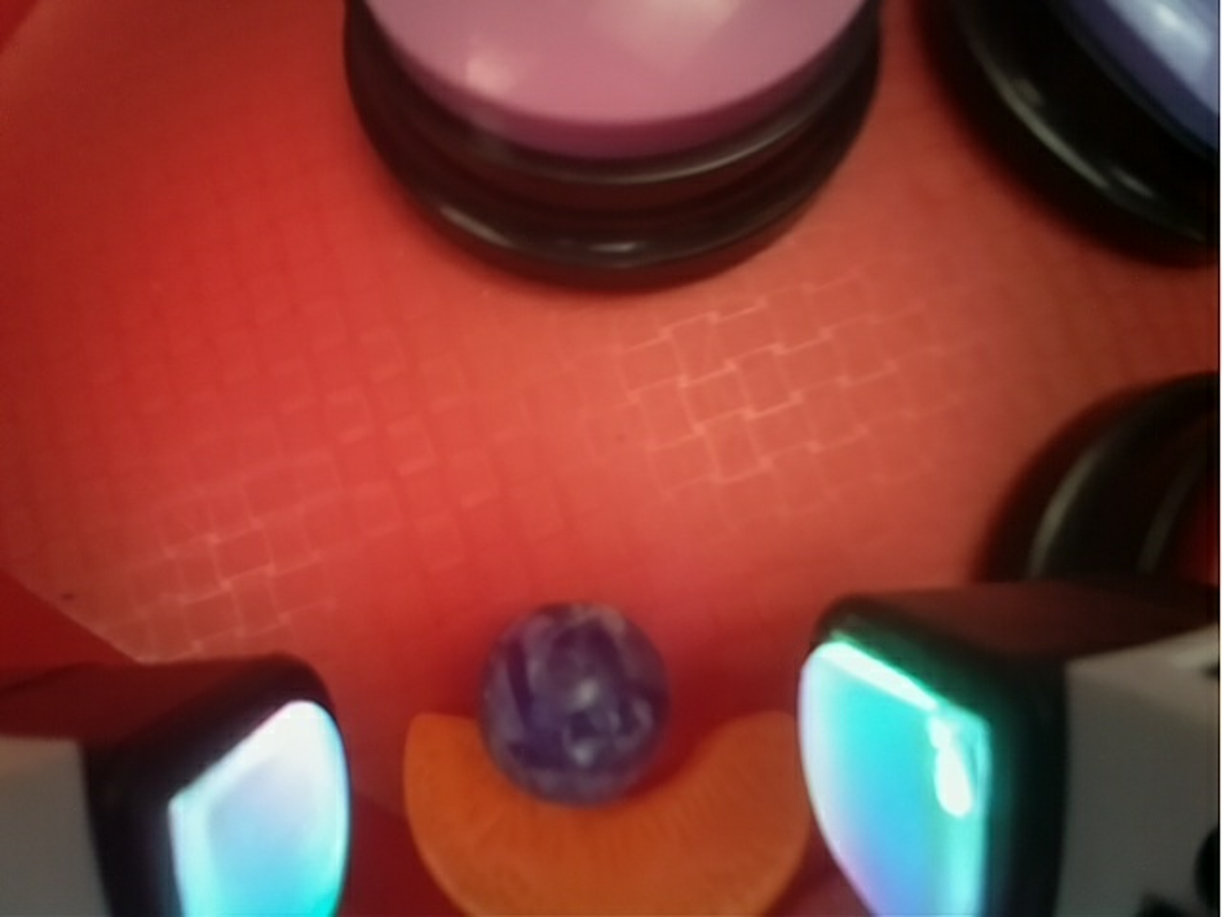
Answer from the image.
Q: will need to grip the dark purple marbled ball near (573, 700), how wide is it
(Unit: centimetres) Tell me briefly.
A: 2.4 cm or so.
Q: what depth is the purple button near (613, 115) at
(Unit: centimetres) Answer in a sentence.
A: The depth is 7.3 cm.
Q: Distance between the dark purple marbled ball near (573, 700) and the orange crescent near (613, 853) please
(Unit: centimetres) Tell me briefly.
A: Around 2.5 cm.
Q: Is the dark purple marbled ball near (573, 700) nearer the camera than the red tray near (382, 440), or is it the reverse? Tell me briefly.
A: Closer: the dark purple marbled ball
Q: distance camera the orange crescent near (613, 853)
(Unit: centimetres) Tell me briefly.
A: Looks like 8.2 cm.
